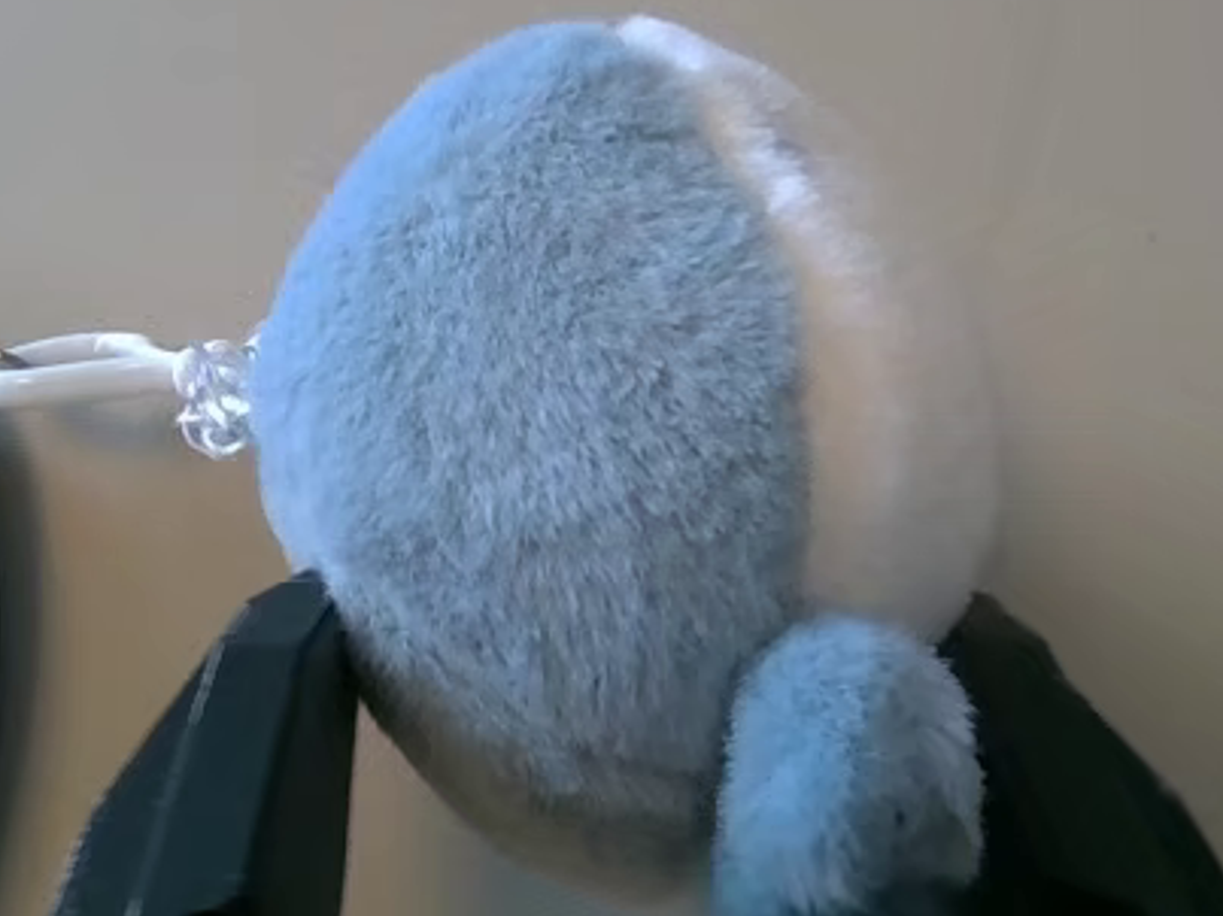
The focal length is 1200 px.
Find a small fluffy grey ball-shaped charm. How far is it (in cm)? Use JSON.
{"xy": [620, 565], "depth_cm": 8.3}
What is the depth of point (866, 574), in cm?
8.4
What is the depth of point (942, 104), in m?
0.190
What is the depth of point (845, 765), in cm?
6.8
